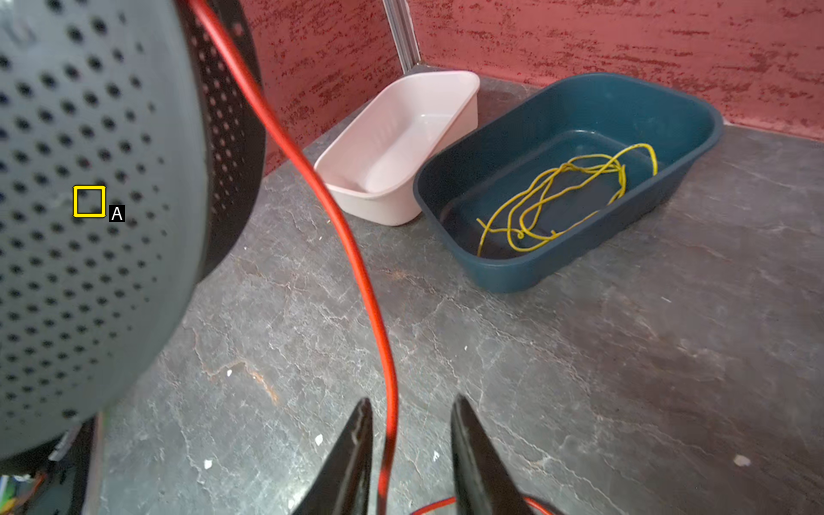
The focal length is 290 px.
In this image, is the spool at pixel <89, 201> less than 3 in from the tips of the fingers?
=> nope
